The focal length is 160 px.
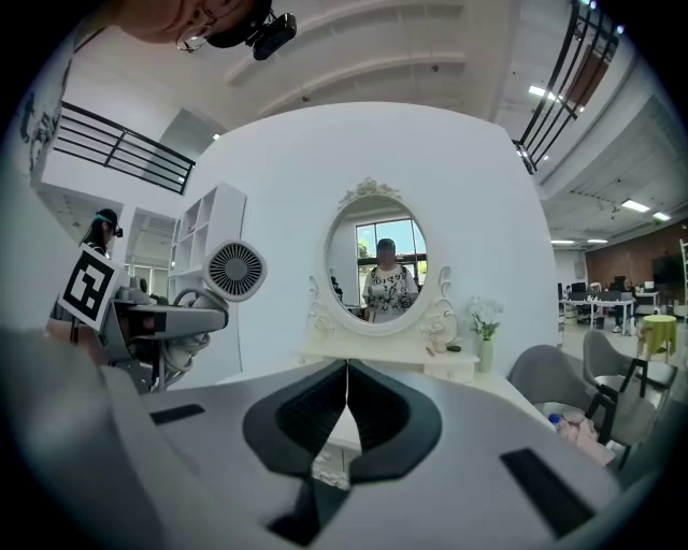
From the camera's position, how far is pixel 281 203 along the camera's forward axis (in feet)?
3.128

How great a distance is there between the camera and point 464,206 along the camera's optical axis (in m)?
0.574

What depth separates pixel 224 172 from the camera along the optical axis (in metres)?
1.415

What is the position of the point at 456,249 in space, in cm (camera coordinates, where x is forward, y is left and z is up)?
(57.5, -44.2, 10.8)

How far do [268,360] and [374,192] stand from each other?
112.5 centimetres

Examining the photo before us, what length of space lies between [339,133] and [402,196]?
682 millimetres

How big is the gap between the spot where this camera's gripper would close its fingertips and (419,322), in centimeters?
58.5

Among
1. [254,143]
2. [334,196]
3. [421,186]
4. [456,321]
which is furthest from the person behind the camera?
[254,143]

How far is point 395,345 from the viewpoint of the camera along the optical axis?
0.619m

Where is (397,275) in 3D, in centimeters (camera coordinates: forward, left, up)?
(68.2, -22.1, 0.4)

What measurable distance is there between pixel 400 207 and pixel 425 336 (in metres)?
0.557

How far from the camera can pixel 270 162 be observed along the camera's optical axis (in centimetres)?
107.9

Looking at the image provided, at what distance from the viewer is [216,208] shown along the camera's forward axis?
2.998 ft

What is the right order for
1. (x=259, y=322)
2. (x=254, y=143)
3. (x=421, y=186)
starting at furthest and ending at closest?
(x=254, y=143) > (x=259, y=322) > (x=421, y=186)

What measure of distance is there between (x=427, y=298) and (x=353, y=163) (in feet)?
2.551

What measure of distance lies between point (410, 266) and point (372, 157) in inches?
24.20

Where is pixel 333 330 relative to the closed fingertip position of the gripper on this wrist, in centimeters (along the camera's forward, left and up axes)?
(61.7, 4.9, -19.4)

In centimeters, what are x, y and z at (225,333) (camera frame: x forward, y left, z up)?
(95.4, 84.8, -40.1)

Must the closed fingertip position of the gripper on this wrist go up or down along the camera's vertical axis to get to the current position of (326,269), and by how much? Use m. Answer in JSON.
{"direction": "up", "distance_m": 0.089}

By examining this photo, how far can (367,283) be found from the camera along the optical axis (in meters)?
0.729

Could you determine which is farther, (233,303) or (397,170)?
(233,303)

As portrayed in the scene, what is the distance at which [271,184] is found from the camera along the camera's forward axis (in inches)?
40.37

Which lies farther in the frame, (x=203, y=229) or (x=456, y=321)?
(x=203, y=229)

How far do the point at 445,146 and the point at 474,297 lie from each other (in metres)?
0.752

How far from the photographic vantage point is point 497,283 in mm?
509

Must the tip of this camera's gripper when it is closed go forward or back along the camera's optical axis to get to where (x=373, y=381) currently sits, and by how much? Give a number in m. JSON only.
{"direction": "back", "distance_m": 0.032}

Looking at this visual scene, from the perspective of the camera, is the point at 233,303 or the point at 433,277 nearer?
the point at 433,277
